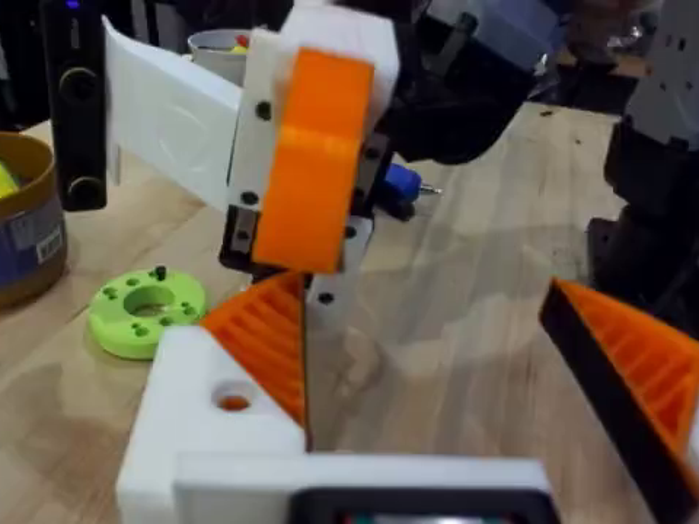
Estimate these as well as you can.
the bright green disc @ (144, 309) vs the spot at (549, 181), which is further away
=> the spot at (549, 181)
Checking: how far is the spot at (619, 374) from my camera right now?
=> 6.5 in, roughly.
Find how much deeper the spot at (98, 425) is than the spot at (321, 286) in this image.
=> 3.3 in, approximately.
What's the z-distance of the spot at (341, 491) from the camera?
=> Estimated at 3.9 in.
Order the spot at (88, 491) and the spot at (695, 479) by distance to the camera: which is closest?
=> The spot at (695, 479) is closer.
